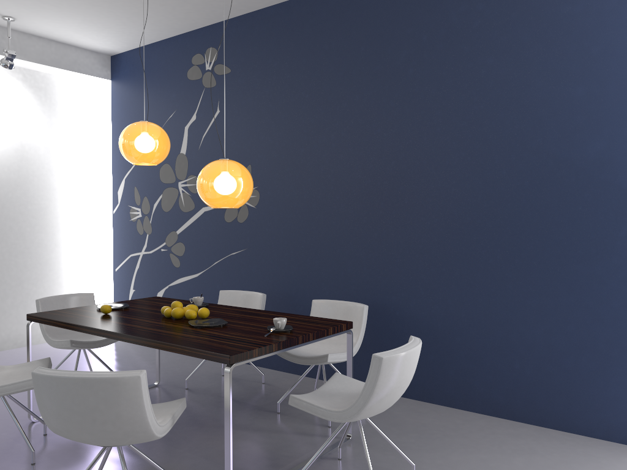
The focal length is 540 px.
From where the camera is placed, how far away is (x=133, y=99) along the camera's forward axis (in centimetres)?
650

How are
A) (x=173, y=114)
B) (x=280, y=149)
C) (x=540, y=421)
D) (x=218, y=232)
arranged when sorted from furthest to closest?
1. (x=173, y=114)
2. (x=218, y=232)
3. (x=280, y=149)
4. (x=540, y=421)

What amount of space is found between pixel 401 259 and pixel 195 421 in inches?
78.9

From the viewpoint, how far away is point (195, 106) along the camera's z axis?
5847 mm

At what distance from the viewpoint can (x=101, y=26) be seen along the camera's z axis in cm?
573

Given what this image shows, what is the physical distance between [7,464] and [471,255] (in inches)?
132

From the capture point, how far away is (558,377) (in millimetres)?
3723

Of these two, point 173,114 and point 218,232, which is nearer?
point 218,232

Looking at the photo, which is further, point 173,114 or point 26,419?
point 173,114

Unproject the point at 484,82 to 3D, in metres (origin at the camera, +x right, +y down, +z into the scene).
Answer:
(1.25, -1.12, 3.98)

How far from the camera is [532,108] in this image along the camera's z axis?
3785 mm

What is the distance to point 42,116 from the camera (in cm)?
638

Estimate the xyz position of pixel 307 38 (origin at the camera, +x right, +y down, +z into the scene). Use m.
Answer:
(-0.05, -1.78, 4.93)

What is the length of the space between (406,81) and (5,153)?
453cm

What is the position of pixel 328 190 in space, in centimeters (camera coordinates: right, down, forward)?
(13, -40, 483)

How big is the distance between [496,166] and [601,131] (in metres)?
0.71

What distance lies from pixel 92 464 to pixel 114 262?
4.57 metres

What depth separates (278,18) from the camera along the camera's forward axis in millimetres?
5132

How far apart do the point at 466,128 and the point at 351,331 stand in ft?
5.80

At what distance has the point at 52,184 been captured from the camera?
6490 millimetres

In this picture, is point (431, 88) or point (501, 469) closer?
point (501, 469)

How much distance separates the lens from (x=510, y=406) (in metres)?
3.92

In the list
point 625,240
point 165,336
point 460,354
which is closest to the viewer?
point 165,336
